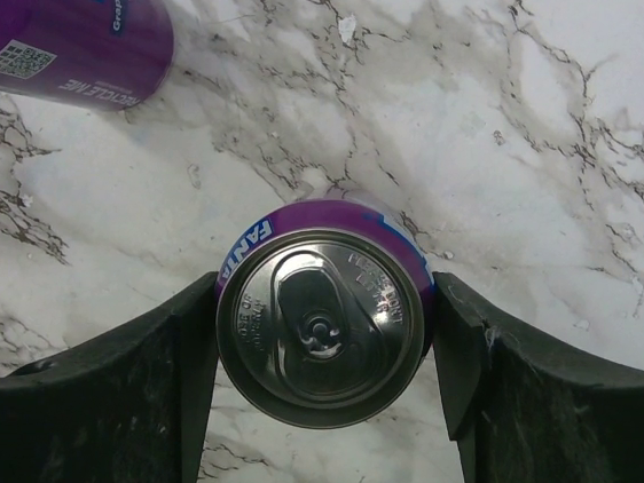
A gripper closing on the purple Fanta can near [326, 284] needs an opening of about 2.4 inches.
